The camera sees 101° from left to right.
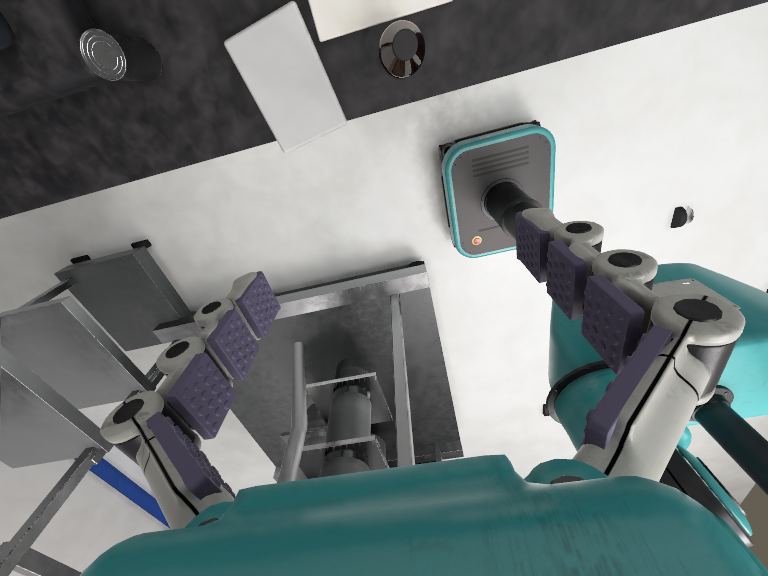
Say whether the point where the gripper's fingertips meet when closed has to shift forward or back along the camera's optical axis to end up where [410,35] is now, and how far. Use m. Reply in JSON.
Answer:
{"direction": "forward", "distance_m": 0.317}

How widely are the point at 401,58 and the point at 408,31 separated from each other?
3.3 cm

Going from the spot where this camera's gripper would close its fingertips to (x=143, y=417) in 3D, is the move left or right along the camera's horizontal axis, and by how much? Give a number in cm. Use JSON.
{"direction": "left", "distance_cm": 6.6}

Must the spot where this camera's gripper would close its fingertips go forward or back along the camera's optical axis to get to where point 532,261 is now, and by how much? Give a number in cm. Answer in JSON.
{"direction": "back", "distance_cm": 2.0}

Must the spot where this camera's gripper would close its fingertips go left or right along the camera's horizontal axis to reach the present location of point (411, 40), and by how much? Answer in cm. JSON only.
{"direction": "right", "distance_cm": 3.9}

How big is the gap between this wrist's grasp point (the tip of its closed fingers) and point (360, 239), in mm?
1702

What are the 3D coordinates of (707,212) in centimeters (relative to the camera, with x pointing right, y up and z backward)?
(177.9, 41.5, -175.5)

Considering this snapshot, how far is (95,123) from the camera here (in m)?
0.69

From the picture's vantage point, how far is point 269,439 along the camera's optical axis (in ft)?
8.63

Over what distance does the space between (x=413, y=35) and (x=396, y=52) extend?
0.104 feet

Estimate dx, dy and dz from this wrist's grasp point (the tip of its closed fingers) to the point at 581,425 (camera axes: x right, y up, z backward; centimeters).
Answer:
(29.7, -21.9, -33.4)

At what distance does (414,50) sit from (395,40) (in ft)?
0.10

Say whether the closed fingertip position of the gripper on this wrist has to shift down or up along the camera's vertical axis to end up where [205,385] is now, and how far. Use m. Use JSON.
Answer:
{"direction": "down", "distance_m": 0.043}

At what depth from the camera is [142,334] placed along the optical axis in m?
2.00

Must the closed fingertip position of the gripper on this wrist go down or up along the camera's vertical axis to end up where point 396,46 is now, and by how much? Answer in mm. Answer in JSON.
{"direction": "up", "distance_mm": 347}

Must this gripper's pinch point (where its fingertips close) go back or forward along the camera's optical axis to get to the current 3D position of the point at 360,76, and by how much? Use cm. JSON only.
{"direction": "forward", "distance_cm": 50.2}

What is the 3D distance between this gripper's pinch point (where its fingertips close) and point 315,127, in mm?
651

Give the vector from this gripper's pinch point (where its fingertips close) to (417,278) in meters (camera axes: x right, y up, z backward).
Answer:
(0.178, 0.040, -1.561)

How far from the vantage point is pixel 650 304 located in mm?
79

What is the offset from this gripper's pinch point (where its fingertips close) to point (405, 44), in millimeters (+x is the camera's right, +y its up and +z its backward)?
(30, 349, -323)
